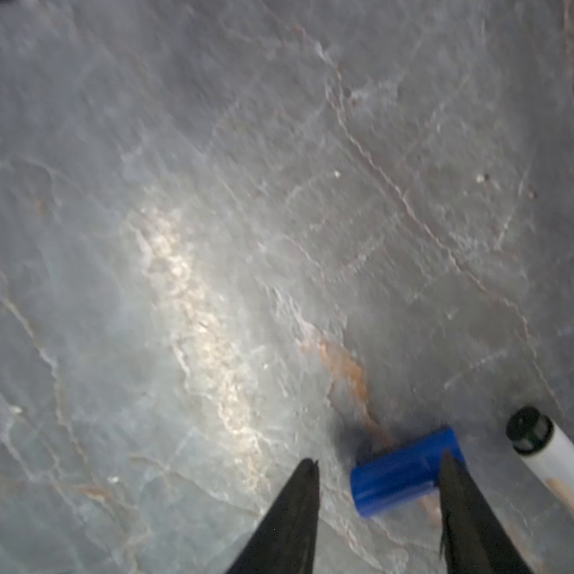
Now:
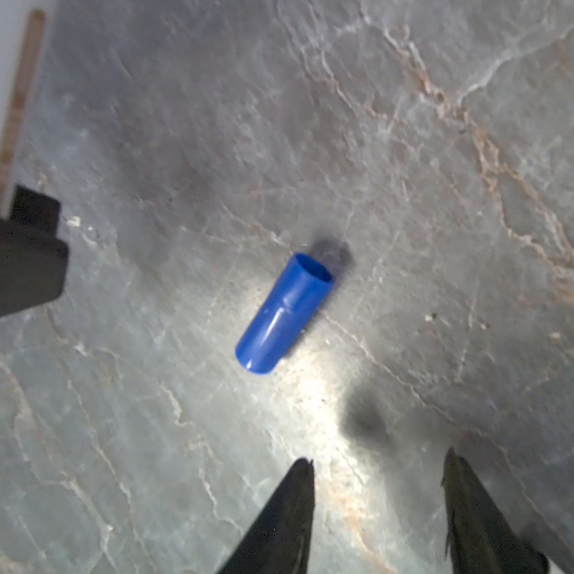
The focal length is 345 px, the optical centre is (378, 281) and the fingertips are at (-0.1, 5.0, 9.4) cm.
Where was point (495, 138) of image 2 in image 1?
out of view
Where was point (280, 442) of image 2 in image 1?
[288, 303]
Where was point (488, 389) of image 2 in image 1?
[523, 259]
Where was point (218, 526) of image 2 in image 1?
[189, 402]
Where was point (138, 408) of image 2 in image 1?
[83, 250]
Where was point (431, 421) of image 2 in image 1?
[462, 288]
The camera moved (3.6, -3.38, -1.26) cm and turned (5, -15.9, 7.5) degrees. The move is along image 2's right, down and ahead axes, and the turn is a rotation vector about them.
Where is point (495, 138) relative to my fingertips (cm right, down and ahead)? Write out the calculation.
In image 1: out of view, so can't triangulate
Depth by eye ≈ 9.1 cm
Right of the camera ≈ 3.1 cm
Down from the camera ≈ -3.5 cm
Offset = (right, down, depth) - fingertips = (3.1, -3.5, 9.1) - (-0.1, 5.0, 9.4) = (3.2, -8.5, -0.3) cm
Would the fingertips close on that exact spot? no
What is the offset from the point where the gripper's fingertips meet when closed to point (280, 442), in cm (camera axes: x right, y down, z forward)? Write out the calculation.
In image 1: (288, 303)
Lens distortion: small
With the camera's turn undone = (288, 303) rotated by (-5, 15.9, -7.5) degrees = (391, 338)
Shift in x = 391 - 280 = 111 px
Pixels from centre = 391 - 378 = 13 px
Depth = (focal length × move right - pixels from centre × move ahead) / shift = (345 × 3.6 - 13 × (-1.26)) / 111 = (1242 - (-16.38)) / 111 = 1258.38 / 111 = 11.3 cm
Right of the camera ≈ -3.3 cm
Down from the camera ≈ 5.0 cm
Offset = (right, down, depth) - fingertips = (-3.3, 5.0, 11.3) - (-0.1, 5.0, 9.4) = (-3.2, 0.0, 1.9) cm
Would the fingertips close on that exact spot? no
